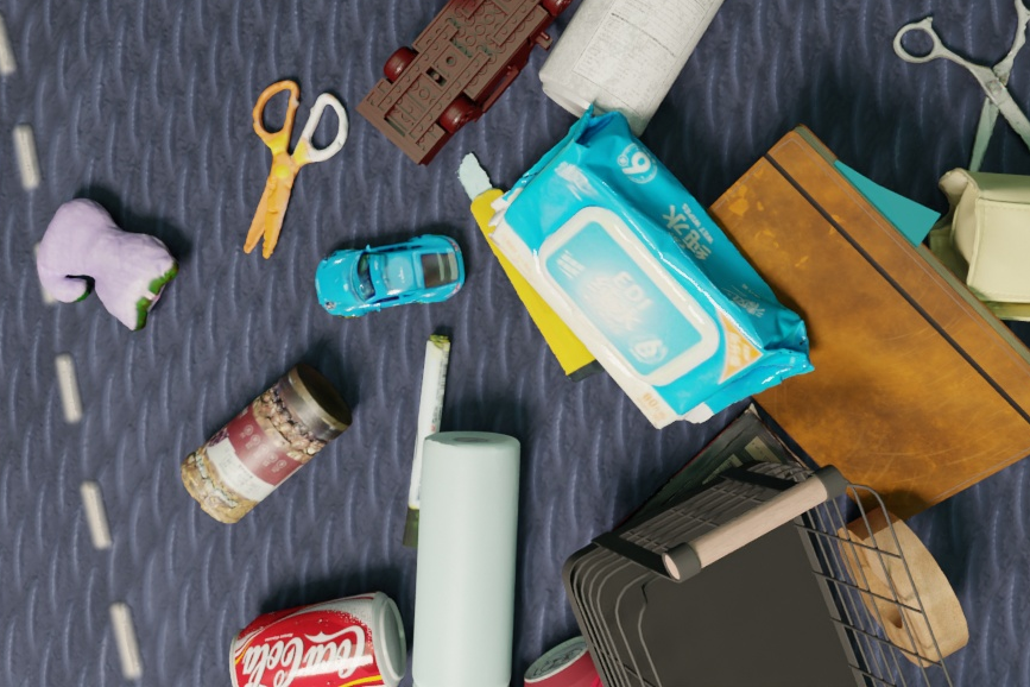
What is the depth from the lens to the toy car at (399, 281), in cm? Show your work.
Edges: (315, 289), (463, 263)
Actual size across the line of sight ≈ 10.2 cm
Size in pixels = √((463 − 315)² + (289 − 263)²) = 150 px
Focal length ≈ 1090 px
Distance from the camera = focal length × actual size / size in pixels = 1090 × 10.2 / 150 = 74.1 cm
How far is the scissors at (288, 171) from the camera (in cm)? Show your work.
Edges: (280, 80), (269, 257)
Actual size across the line of sight ≈ 12.4 cm
Size in pixels = √((280 − 269)² + (257 − 80)²) = 177 px
Distance from the camera = focal length × actual size / size in pixels = 1090 × 12.4 / 177 = 76.4 cm
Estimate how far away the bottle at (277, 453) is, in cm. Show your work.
Edges: (196, 502), (334, 387)
Actual size across the line of sight ≈ 12.1 cm
Size in pixels = √((334 − 196)² + (502 − 387)²) = 180 px
Distance from the camera = focal length × actual size / size in pixels = 1090 × 12.1 / 180 = 73.3 cm
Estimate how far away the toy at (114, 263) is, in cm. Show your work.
Edges: (43, 233), (158, 301)
Actual size across the line of sight ≈ 9.3 cm
Size in pixels = √((158 − 43)² + (301 − 233)²) = 134 px
Distance from the camera = focal length × actual size / size in pixels = 1090 × 9.3 / 134 = 75.6 cm
